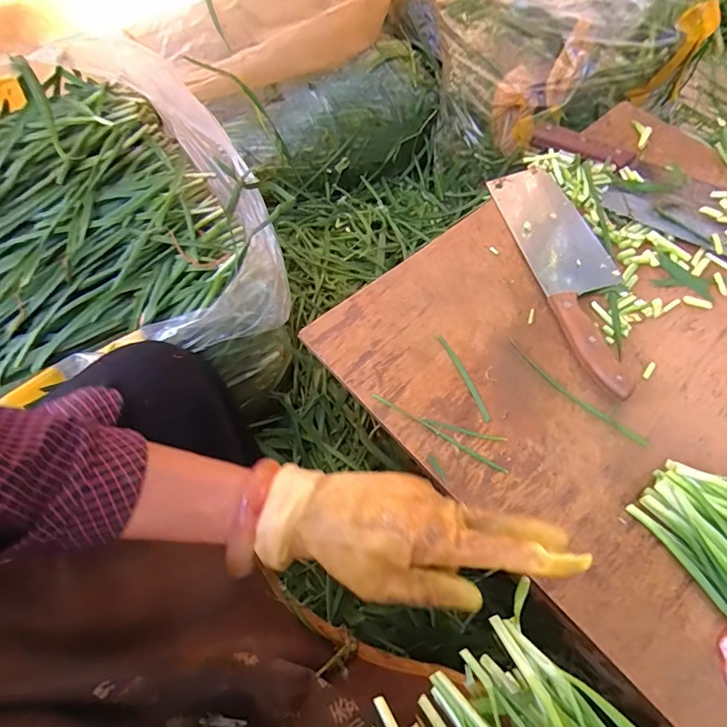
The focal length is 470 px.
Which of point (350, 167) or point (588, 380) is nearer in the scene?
point (588, 380)

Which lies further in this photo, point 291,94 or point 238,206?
point 291,94

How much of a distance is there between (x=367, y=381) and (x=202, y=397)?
0.14 m

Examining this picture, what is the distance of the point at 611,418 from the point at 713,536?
113 mm

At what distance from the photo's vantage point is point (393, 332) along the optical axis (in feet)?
1.49

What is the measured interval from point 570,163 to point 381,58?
0.51 meters

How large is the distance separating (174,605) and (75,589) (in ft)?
0.25

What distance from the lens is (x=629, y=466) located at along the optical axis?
1.291ft

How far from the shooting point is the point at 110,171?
46.8 centimetres

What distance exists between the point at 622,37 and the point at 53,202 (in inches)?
29.76

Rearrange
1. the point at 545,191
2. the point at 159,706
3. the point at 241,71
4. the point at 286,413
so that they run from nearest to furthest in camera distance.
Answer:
1. the point at 159,706
2. the point at 545,191
3. the point at 286,413
4. the point at 241,71

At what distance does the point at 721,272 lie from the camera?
48.8 centimetres

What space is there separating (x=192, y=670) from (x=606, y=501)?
1.089 ft

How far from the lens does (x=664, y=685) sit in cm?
32.0

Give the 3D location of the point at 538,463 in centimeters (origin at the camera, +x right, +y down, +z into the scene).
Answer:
(14.7, 8.4, 39.4)

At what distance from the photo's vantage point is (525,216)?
1.678 ft

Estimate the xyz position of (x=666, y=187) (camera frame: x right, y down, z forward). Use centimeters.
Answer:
(34.3, -20.0, 53.2)

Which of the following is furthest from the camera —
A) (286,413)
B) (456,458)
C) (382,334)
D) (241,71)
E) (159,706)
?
(241,71)

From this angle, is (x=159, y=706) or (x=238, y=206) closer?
(x=159, y=706)

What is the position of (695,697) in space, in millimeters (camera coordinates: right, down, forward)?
(224, 225, 317)

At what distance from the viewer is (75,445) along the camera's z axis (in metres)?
0.25

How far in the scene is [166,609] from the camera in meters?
0.36

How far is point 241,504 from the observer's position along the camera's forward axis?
10.85 inches
